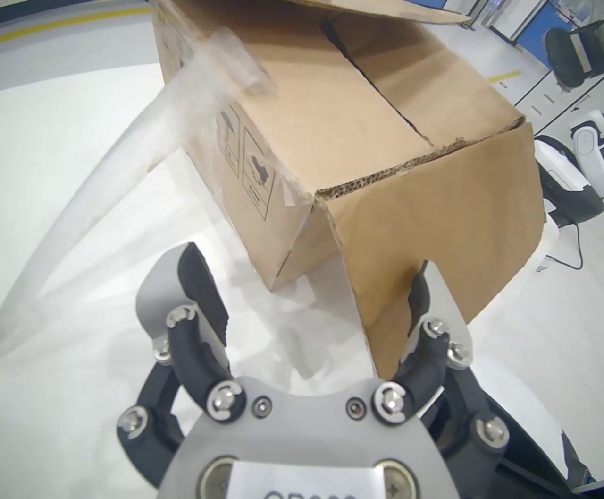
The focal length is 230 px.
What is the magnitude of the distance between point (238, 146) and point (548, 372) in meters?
1.737

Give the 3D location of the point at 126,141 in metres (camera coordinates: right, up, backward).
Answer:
(-0.108, 0.064, -0.128)

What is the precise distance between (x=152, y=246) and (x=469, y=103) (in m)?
0.376

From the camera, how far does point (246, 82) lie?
113 millimetres

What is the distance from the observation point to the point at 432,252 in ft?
0.440

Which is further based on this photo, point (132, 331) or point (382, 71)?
point (382, 71)

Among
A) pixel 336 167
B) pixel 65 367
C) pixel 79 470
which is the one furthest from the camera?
pixel 65 367

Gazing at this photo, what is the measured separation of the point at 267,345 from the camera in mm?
217

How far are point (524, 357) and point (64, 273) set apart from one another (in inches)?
64.92

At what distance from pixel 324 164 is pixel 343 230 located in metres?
0.037

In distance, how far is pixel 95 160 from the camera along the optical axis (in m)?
0.244

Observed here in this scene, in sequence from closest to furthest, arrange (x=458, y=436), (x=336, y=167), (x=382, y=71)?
(x=458, y=436) < (x=336, y=167) < (x=382, y=71)

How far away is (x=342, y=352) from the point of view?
9.25 inches

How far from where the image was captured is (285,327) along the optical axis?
228 mm

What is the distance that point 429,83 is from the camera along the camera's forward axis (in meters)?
0.250

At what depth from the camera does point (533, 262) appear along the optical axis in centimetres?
38.8

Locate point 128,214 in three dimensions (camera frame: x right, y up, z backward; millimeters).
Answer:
(-190, 37, -231)

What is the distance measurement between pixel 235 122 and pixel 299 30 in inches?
4.39

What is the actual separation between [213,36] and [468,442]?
21.5 centimetres

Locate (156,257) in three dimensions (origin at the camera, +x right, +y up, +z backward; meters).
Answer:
(-0.152, -0.008, -0.222)

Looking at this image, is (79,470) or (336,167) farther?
(79,470)

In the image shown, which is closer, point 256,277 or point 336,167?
point 336,167

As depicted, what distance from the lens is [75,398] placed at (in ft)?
0.525
